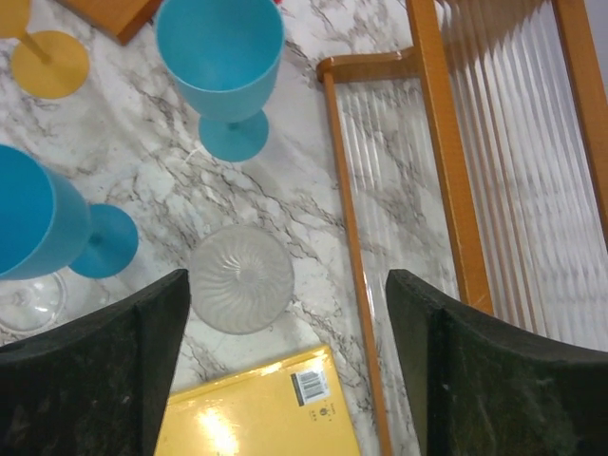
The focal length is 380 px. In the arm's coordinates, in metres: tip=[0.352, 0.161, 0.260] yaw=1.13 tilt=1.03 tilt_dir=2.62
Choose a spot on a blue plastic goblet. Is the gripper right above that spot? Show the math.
Blue plastic goblet: pixel (220, 47)
Spot straight below the gripper: (266, 280)
Gap right in the picture ≈ -0.040 m
Gap up in the picture ≈ 0.179 m
Picture right, in the arm's axes = (cos(yaw), sin(yaw)) = (cos(1.13), sin(1.13)) = (0.427, 0.904)
Picture up, in the arm's axes = (-sin(yaw), cos(yaw)) = (-0.904, 0.427)
Move = gap right × picture right + gap up × picture up = -0.040 × (0.427, 0.904) + 0.179 × (-0.904, 0.427) = (-0.179, 0.040) m
New position = tip + move = (0.352, 0.161) + (-0.179, 0.040) = (0.173, 0.201) m
Length of the move = √((-0.179)² + 0.040²) = 0.183 m
Lined up (within 0.02 m)? 0.183 ≥ 0.02, so no
